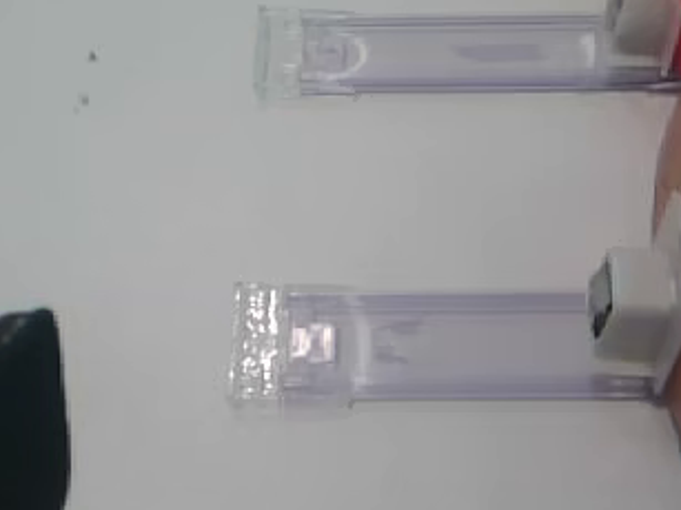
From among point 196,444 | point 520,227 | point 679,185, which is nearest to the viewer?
point 679,185

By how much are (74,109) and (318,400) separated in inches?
5.53

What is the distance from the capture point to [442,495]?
319 millimetres

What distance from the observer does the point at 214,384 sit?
0.338 meters

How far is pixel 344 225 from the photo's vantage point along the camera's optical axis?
1.183 ft

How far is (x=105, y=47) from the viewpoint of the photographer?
0.401 m

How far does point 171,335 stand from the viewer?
0.346m

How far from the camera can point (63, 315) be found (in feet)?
1.151

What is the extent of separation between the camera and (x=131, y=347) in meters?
0.345

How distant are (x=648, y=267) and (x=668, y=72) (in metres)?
0.102

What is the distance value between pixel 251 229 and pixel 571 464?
0.124 m

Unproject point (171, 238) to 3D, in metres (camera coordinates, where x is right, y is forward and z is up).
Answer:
(-0.055, 0.362, 0.006)

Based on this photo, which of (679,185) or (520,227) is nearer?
(679,185)

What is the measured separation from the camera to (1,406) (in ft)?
0.343

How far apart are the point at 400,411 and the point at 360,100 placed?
11.4cm

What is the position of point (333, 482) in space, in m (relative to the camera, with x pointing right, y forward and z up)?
(-0.002, 0.323, -0.064)

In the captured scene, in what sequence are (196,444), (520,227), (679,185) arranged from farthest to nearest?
(520,227), (196,444), (679,185)

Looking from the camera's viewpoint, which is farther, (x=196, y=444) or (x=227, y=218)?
(x=227, y=218)

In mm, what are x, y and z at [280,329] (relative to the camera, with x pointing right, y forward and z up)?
(-19, 345, -23)

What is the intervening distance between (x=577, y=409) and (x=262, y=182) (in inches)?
4.95

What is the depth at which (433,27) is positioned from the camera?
0.397 metres

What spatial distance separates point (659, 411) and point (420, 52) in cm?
15.1
